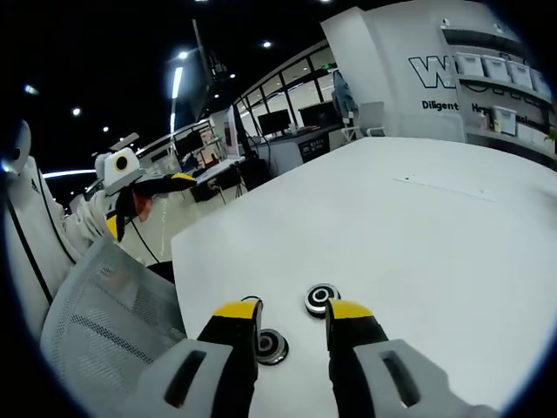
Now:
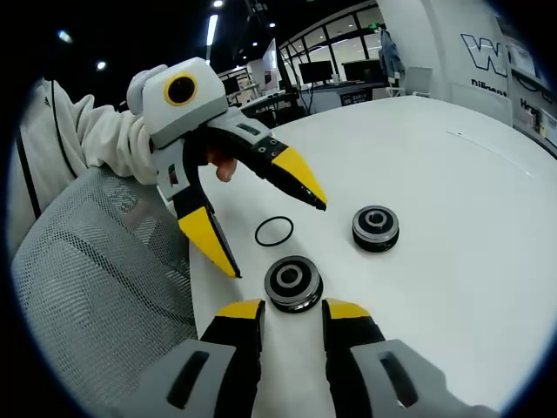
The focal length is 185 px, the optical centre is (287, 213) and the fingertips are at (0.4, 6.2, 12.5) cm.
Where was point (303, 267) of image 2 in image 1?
[272, 337]
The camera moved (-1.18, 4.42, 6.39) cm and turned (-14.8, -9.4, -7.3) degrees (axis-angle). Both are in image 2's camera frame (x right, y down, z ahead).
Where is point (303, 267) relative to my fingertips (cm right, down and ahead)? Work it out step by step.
Same point in image 1: (272, 337)
Lens distortion: too large to triangulate
Depth by eye ≈ 13.1 cm
Right of the camera ≈ 1.1 cm
Down from the camera ≈ 4.0 cm
From the fingertips = (right, down, depth) - fingertips = (1.1, 4.0, 13.1) - (0.4, 6.2, 12.5) = (0.7, -2.2, 0.6) cm
Is that point where the fingertips would close? no
